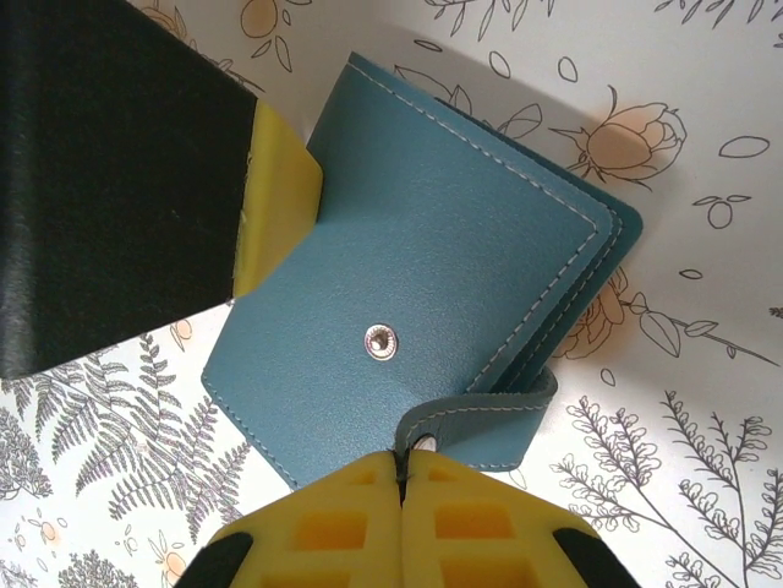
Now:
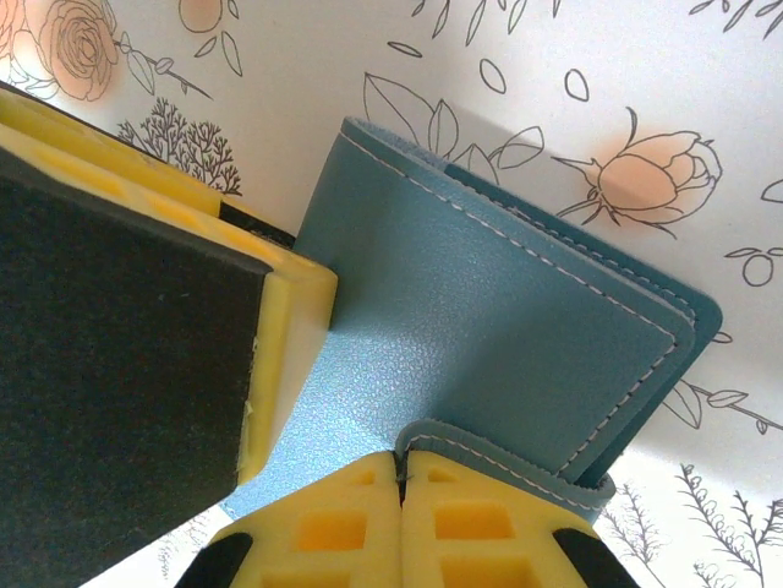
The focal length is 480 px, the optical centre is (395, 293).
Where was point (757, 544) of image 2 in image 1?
[734, 461]
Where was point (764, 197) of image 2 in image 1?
[721, 154]
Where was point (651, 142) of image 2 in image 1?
[628, 113]
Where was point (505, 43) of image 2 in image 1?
[510, 38]
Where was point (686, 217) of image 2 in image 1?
[660, 173]
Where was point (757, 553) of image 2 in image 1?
[734, 469]
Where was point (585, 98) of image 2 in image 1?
[574, 80]
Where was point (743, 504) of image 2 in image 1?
[719, 424]
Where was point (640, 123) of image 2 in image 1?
[619, 97]
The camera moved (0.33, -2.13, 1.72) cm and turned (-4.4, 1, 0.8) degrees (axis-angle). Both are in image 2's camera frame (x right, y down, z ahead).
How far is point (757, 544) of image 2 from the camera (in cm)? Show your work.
Match in image 1: (734, 461)
Lens distortion: small
Corrected for the turn = (734, 461) rotated by (4.4, -1, -0.8) degrees = (716, 414)
Disparity in y = 414 - 544 = -130 px
Pixels from centre = 414 - 293 = 121 px
Depth = (focal length * move down - pixels from centre * move ahead) / disparity = (480 * (-2.13) - 121 * 1.72) / (-130) = (-1022.4 - 208.12) / (-130) = -1230.52 / (-130) = 9.5 cm
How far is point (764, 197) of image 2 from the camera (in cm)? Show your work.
Match in image 1: (721, 154)
Lens distortion: small
Corrected for the turn = (721, 154) rotated by (4.4, -1, -0.8) degrees = (715, 110)
Disparity in y = 110 - 197 = -87 px
Pixels from centre = 110 - 293 = -183 px
Depth = (focal length * move down - pixels from centre * move ahead) / disparity = (480 * (-2.13) - (-183) * 1.72) / (-87) = (-1022.4 - (-314.76)) / (-87) = -707.64 / (-87) = 8.1 cm
